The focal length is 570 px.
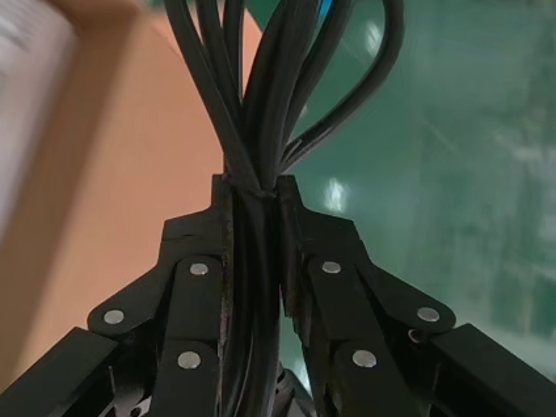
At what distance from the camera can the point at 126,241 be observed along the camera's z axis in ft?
0.86

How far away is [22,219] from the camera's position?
0.25 meters

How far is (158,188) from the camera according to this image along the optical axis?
10.92 inches

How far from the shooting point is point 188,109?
0.29m

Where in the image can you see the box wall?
(45, 197)
